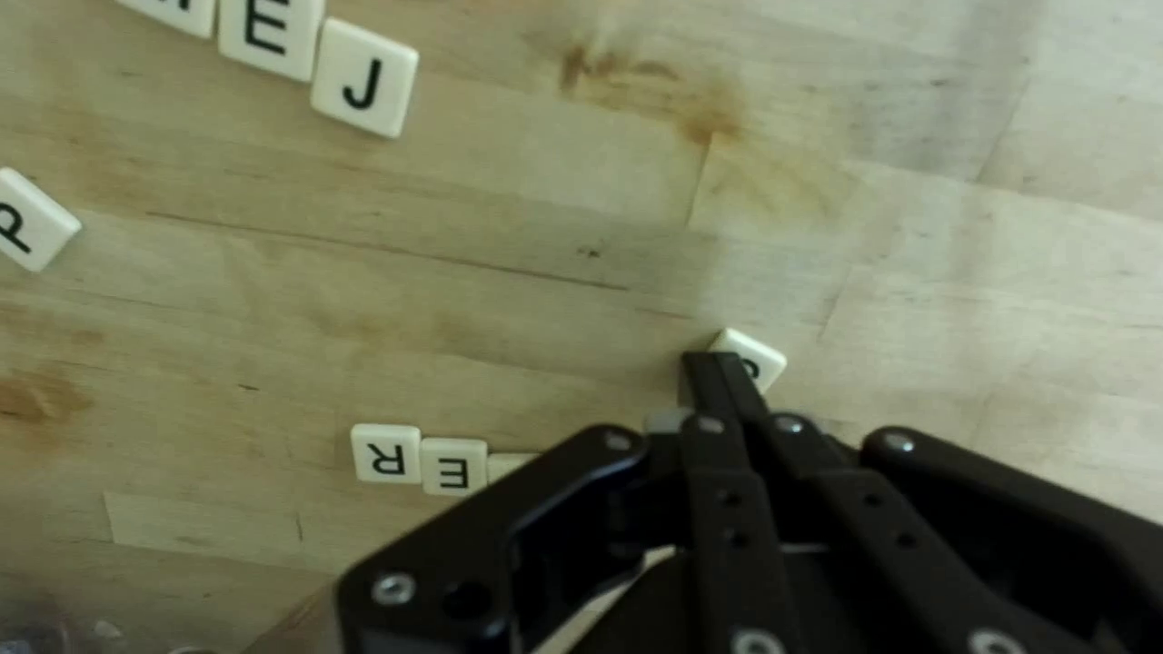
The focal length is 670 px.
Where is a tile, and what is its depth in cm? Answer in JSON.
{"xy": [361, 92], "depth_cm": 13.7}
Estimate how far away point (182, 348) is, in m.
0.175
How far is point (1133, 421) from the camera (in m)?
0.182
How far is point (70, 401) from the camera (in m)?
0.185
